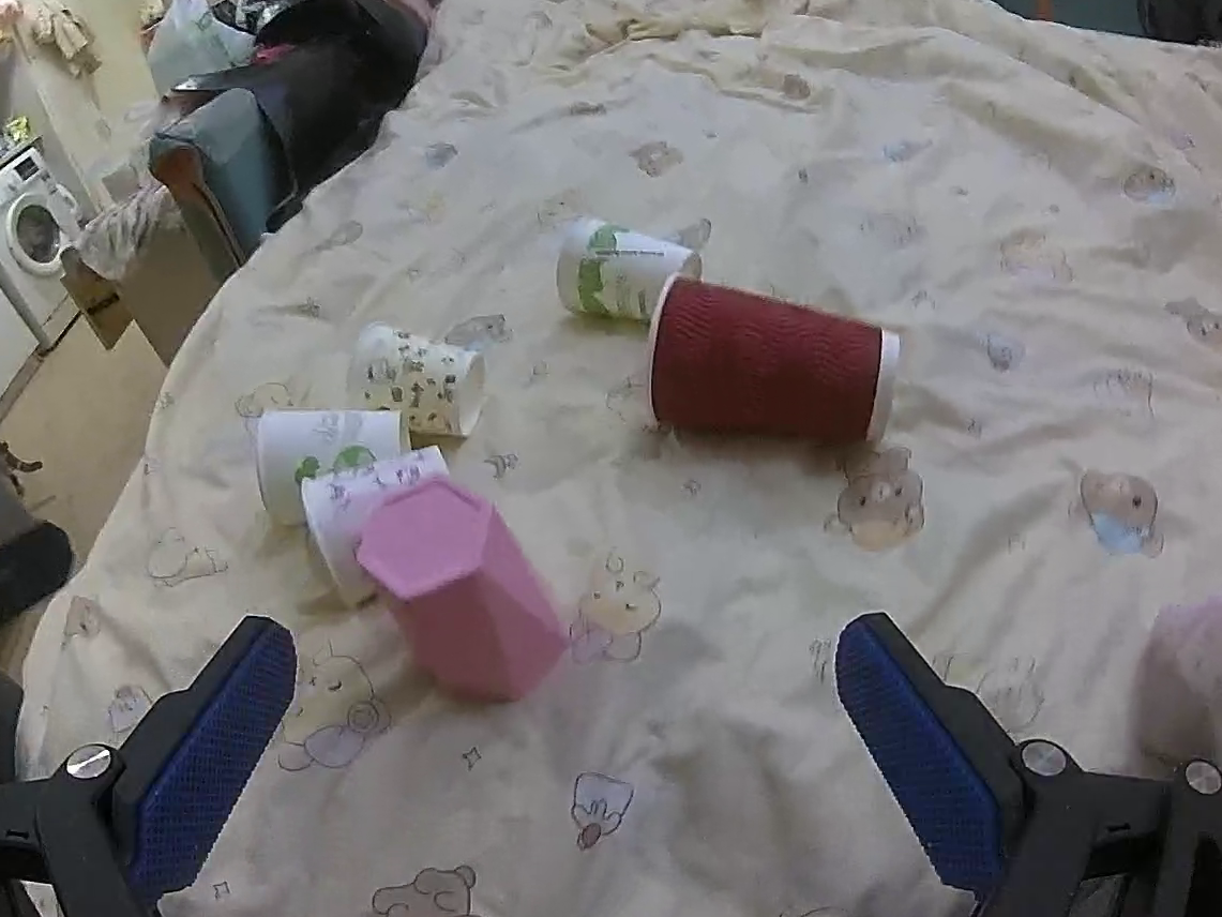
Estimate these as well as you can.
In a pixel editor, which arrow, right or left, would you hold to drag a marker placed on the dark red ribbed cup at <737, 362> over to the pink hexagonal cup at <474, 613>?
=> Left
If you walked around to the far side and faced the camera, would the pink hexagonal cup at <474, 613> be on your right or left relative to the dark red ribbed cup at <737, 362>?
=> Right
